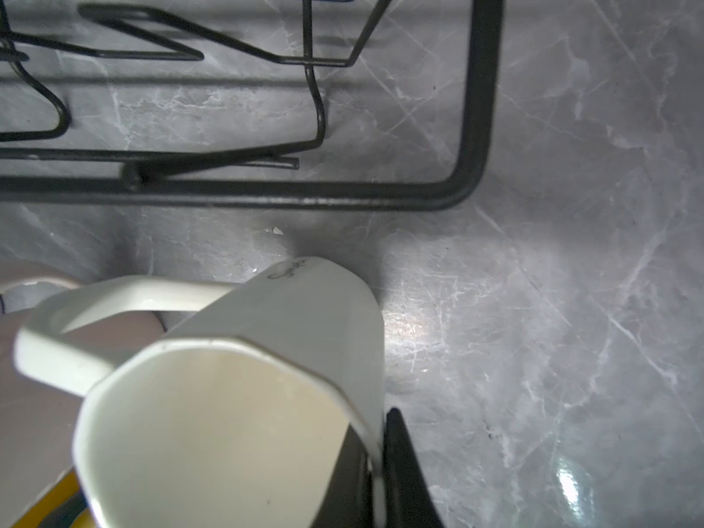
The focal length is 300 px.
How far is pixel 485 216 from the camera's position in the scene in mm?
162

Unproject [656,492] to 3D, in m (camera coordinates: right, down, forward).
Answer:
(0.203, 0.143, 0.189)

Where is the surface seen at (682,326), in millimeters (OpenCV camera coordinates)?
(191, 34, 161)

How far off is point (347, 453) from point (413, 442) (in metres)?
0.152

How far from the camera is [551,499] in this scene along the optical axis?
201mm

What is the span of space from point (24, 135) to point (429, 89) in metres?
0.234

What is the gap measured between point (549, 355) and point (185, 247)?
23.4cm

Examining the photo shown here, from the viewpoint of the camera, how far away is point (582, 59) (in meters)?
0.137

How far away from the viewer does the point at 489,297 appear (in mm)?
173

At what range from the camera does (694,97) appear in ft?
0.438

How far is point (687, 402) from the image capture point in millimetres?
171

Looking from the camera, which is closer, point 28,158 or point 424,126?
point 424,126

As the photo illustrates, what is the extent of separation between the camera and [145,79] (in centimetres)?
16.6

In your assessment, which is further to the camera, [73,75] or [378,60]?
[73,75]

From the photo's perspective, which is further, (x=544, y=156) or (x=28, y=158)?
(x=28, y=158)

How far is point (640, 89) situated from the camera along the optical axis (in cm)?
13.6

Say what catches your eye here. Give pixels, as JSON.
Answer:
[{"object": "white mug", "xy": [252, 388]}]

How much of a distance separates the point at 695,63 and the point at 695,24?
0.016m
